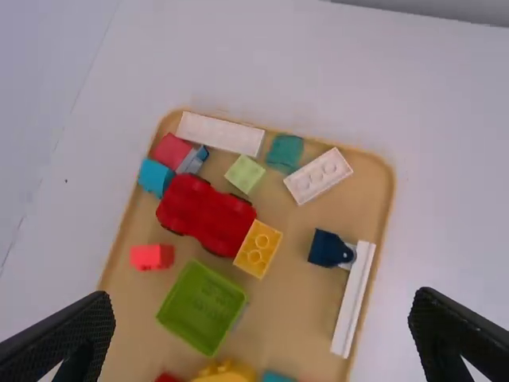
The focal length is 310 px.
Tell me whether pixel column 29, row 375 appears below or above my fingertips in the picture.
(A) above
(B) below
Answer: (B)
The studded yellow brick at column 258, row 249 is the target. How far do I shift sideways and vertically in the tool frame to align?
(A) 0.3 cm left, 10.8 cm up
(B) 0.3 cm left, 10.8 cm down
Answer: (B)
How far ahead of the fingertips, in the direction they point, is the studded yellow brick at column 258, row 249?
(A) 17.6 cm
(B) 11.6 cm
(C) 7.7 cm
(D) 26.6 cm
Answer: (A)
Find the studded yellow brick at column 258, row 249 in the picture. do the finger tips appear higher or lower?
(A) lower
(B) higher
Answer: (A)
